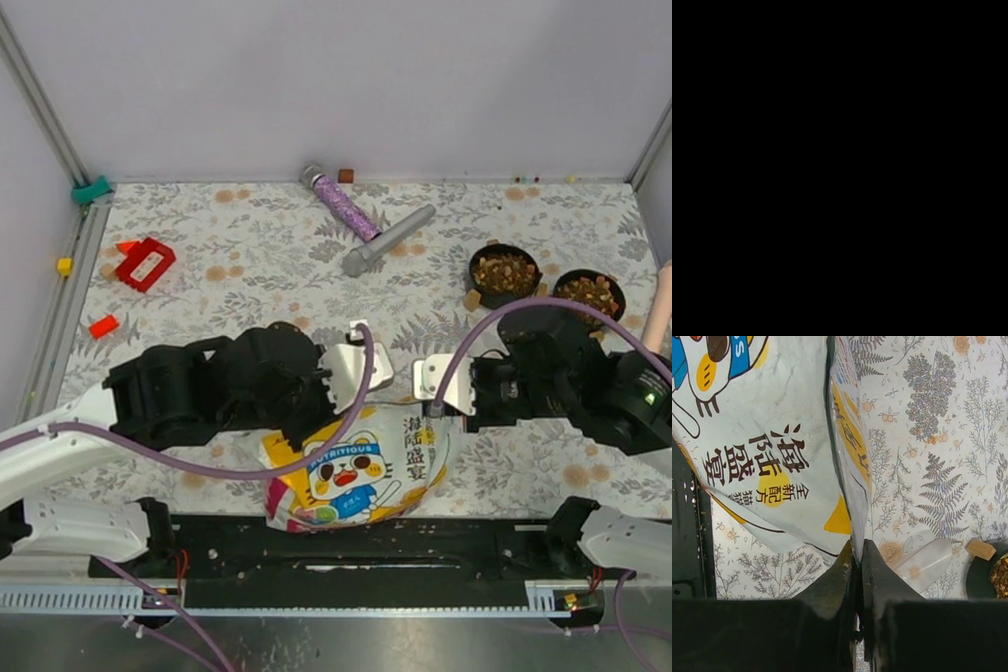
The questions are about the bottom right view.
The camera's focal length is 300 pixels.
Which side of the fingers is the small wooden block at column 980, row 550 on, and how far over? -> To line the gripper up with the small wooden block at column 980, row 550, it needs to move 18.5 cm to the right.
What's the approach-axis offset to the small wooden block at column 980, row 550 from the fingertips? -> Along where the gripper points, the separation between its tips and the small wooden block at column 980, row 550 is 17.1 cm.
